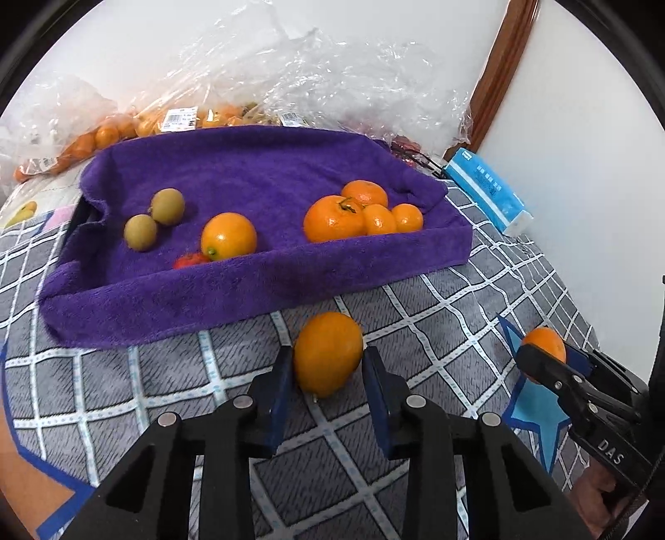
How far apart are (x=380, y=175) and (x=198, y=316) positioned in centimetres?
25.8

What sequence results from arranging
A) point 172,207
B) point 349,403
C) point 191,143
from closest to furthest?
point 349,403 → point 172,207 → point 191,143

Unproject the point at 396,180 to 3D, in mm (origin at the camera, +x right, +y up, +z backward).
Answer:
(78, 125, -268)

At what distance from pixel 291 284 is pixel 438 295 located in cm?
12.4

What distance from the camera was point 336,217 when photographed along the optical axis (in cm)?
15.8

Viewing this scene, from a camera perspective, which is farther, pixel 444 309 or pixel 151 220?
pixel 444 309

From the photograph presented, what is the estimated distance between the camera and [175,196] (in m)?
0.149

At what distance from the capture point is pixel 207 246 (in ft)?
0.427

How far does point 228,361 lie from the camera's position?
11.8 cm

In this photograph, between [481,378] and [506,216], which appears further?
[506,216]

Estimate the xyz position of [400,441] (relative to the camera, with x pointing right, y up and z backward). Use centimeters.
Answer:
(2.1, -4.4, -6.3)

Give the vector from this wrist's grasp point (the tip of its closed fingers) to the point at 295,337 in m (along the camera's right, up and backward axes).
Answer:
(-0.018, 0.008, -0.007)

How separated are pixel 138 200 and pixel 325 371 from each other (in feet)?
0.673

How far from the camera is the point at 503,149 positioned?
45.6 cm

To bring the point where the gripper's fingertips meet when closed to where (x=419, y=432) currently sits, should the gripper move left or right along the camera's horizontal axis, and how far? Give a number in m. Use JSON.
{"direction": "right", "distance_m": 0.027}

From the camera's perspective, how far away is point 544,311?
0.748ft

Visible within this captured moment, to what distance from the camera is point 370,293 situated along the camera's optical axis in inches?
6.92

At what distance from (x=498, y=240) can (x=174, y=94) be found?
0.495 m

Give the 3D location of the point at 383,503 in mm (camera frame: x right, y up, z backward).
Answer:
(26, -101, -87)

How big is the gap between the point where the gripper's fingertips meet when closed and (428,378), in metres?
0.067

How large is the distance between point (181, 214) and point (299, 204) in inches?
3.82

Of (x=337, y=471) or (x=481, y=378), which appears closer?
(x=337, y=471)

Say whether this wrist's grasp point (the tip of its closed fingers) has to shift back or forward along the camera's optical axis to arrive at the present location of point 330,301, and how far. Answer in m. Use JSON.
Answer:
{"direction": "forward", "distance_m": 0.029}

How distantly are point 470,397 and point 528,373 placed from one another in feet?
0.140

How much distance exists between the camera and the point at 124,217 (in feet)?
0.483

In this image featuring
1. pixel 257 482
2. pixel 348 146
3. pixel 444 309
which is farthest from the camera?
pixel 348 146

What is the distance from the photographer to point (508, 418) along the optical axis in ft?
0.424
